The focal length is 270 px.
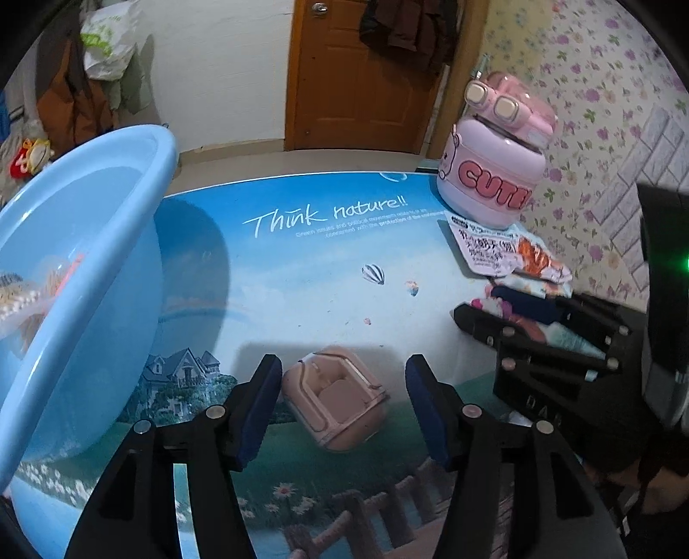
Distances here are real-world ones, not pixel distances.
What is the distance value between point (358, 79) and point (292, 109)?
0.401 metres

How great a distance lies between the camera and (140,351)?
9.9 centimetres

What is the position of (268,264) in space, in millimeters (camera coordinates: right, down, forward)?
(-52, -18, 178)

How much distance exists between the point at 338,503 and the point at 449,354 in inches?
4.23

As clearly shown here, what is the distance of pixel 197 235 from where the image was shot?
0.615ft

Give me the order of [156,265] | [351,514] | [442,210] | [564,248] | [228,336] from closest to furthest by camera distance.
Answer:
1. [351,514]
2. [156,265]
3. [228,336]
4. [442,210]
5. [564,248]

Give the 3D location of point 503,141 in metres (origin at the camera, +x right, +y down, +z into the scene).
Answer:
(0.138, -0.129, 0.171)

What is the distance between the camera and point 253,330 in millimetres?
146

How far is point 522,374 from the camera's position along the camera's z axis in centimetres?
8.7

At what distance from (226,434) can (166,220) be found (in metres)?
0.209

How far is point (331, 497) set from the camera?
9.6 cm

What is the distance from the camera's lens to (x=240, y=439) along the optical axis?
65 millimetres

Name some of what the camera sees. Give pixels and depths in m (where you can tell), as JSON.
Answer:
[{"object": "table", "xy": [302, 267], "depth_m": 0.180}, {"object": "small pink case", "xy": [338, 400], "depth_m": 0.104}, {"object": "blue basin", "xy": [86, 275]}]

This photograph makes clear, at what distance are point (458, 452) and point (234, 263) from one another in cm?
17.1

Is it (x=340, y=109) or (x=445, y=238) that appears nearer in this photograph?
(x=445, y=238)

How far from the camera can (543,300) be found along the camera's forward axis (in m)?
0.139

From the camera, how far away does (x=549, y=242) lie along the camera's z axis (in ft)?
2.876

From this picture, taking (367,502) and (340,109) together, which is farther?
(340,109)
